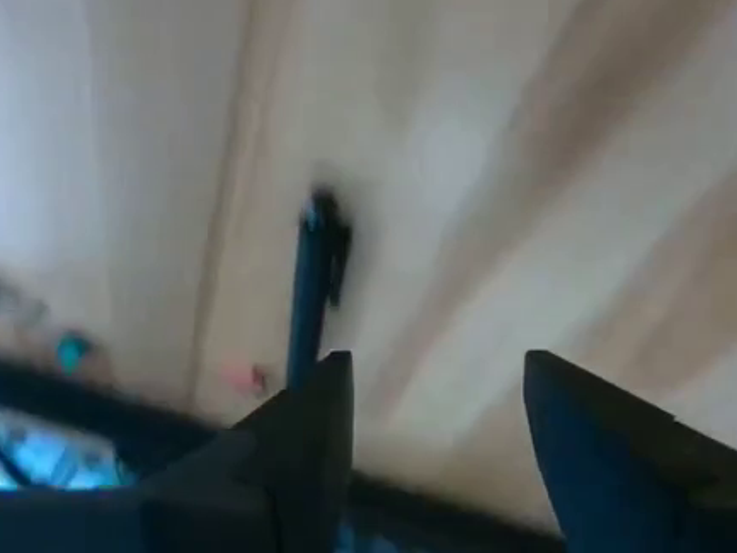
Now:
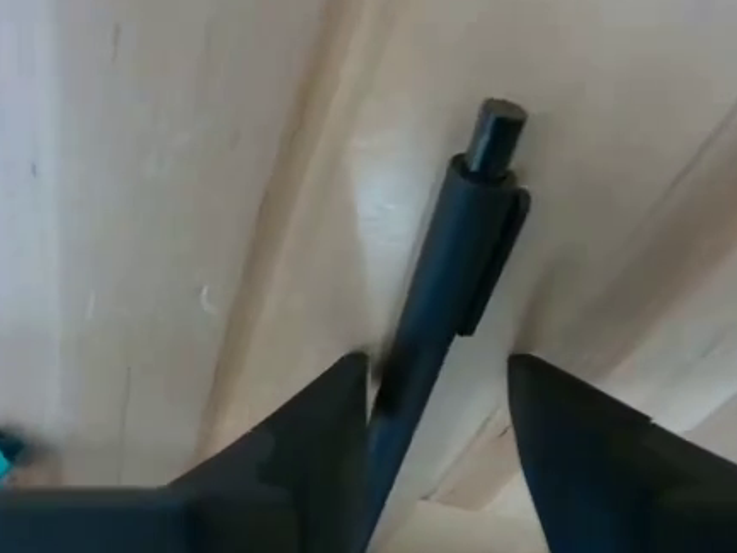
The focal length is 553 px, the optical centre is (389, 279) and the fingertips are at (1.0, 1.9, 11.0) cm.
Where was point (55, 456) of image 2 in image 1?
[106, 352]
